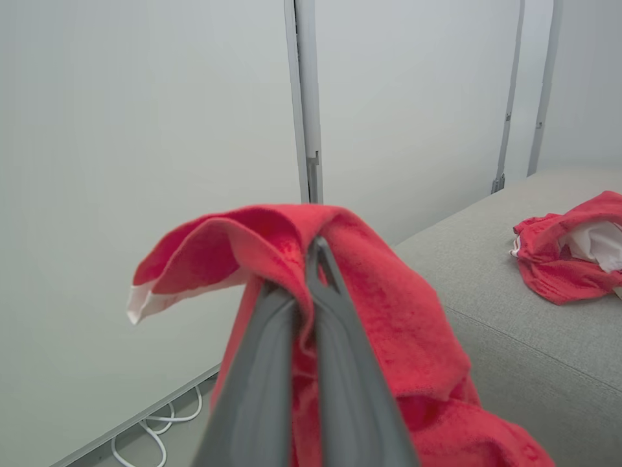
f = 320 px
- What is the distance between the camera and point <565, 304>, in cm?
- 40.3 cm.
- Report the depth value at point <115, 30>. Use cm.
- 44.6 cm.
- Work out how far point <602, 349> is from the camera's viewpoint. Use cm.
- 34.5 cm.
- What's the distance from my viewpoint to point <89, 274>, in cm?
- 51.9 cm.
